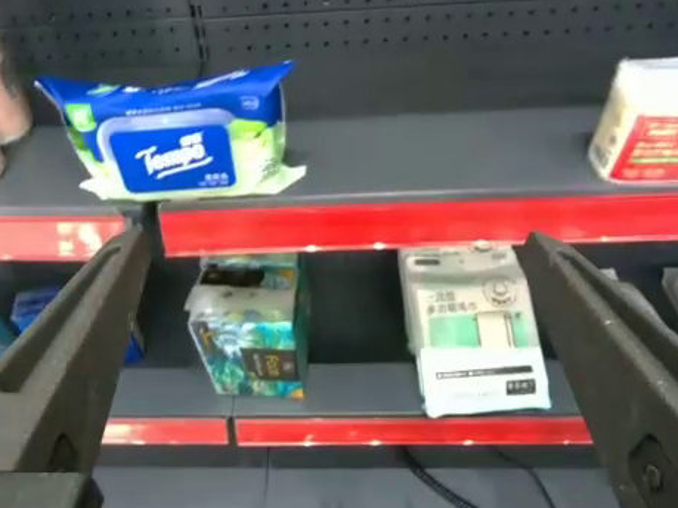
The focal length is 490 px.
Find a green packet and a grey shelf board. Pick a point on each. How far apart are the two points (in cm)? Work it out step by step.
Green packet: at (182, 141), depth ≈ 39.8 cm
Grey shelf board: at (488, 154), depth ≈ 45.1 cm
Difference in the image plane ≈ 27.1 cm
Depth difference = 45.1 - 39.8 = 5.3 cm
Total distance = sqrt(difference in the image plane^2 + depth difference^2) = sqrt(27.1^2 + 5.3^2) = 27.6 cm
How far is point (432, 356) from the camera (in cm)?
70.5
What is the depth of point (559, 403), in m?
0.709
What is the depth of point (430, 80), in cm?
56.7
